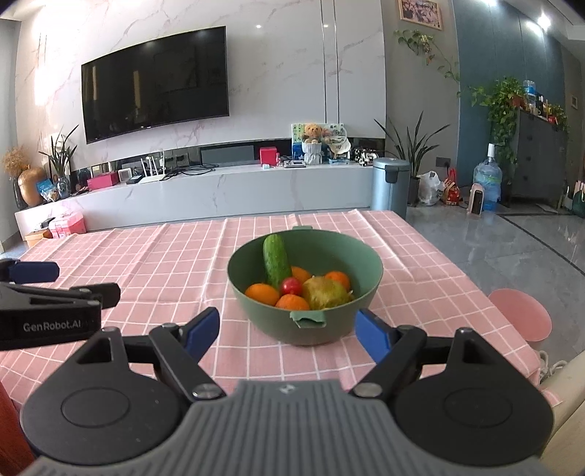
**Question:** What distance is the spot at 134,113 from the camera at in feet?
**Answer:** 5.2 feet

**Question:** How far off is the spot at 91,223 from whoever took this picture in feet?
**Answer:** 5.7 feet

**Question:** For the spot at 354,362 and the spot at 67,158, which is farther from the camera?
**Answer:** The spot at 67,158

**Question:** Depth estimate for the spot at 206,38, please. Use feet.
**Answer:** 4.6 feet

**Question:** Does the spot at 312,266 fall at a range of less than 0.6 feet from the camera?
**Answer:** No

